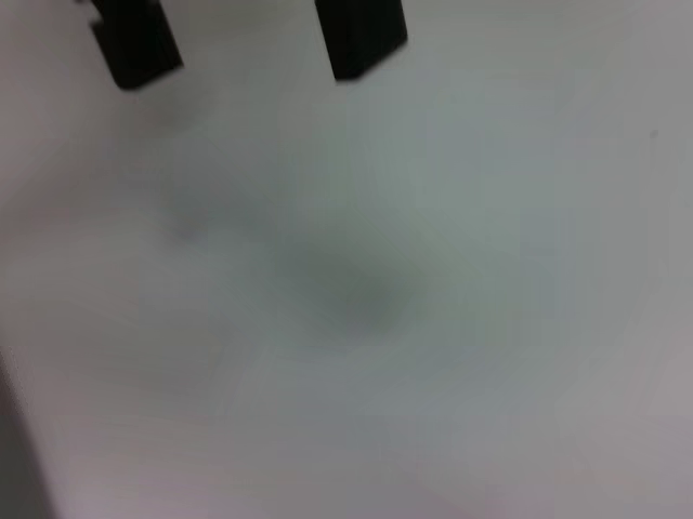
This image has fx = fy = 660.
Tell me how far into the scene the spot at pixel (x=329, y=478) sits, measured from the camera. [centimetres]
20.7 cm or so.

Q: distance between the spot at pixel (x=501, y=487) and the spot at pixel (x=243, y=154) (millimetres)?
Roughly 135 mm.

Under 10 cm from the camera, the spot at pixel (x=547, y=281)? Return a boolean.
false

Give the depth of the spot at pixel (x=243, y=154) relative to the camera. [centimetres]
Roughly 22.5 cm from the viewpoint.

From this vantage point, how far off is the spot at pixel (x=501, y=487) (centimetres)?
The spot at pixel (x=501, y=487) sits about 19.9 cm away.

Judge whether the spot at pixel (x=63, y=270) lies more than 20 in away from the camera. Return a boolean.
false

